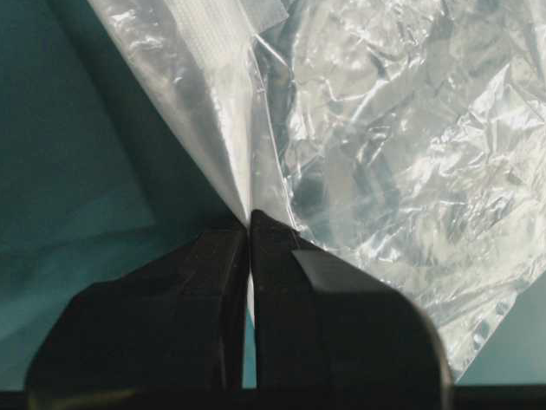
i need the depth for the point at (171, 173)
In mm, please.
about 144 mm

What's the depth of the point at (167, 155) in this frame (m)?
about 0.151 m

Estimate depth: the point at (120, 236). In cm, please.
about 13.5 cm

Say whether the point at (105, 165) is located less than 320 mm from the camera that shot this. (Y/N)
Y

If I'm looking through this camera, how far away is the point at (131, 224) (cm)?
about 13.6 cm

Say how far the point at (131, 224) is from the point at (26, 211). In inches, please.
about 1.0 in

